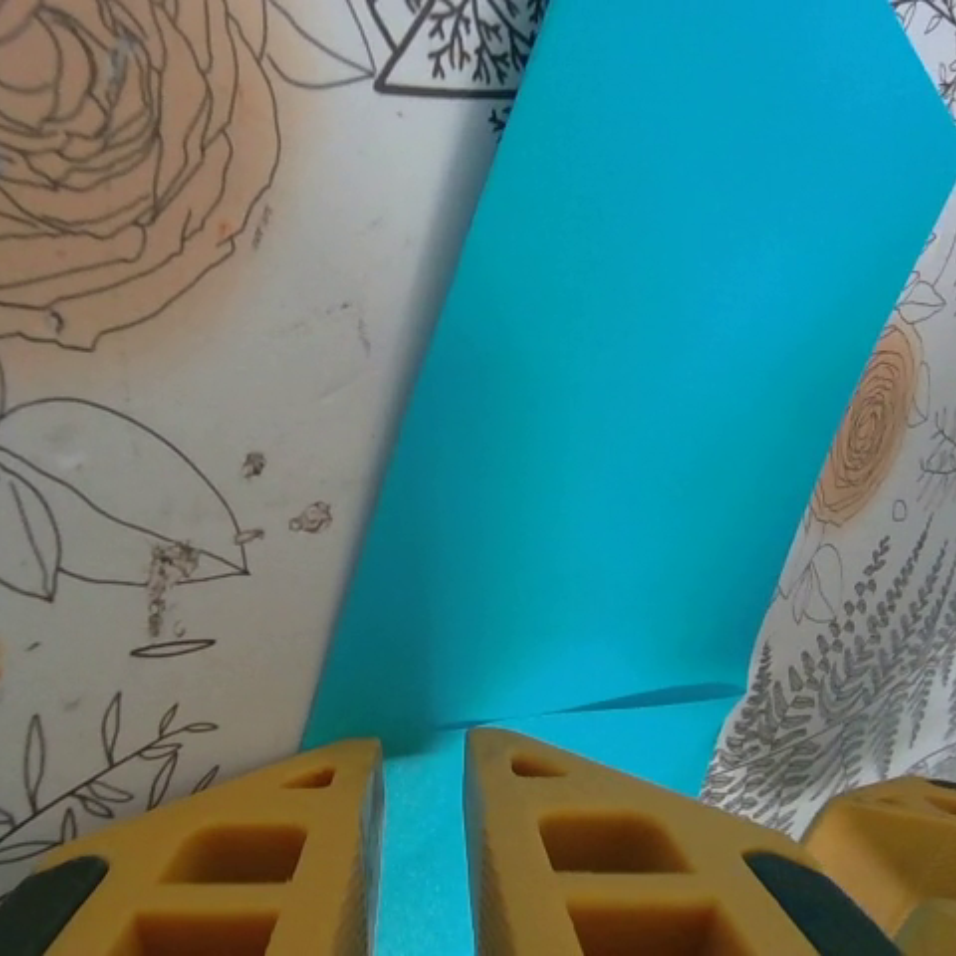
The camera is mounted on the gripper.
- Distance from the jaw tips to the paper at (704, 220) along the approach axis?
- 1.4 in.
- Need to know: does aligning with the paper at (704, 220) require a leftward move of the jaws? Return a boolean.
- False
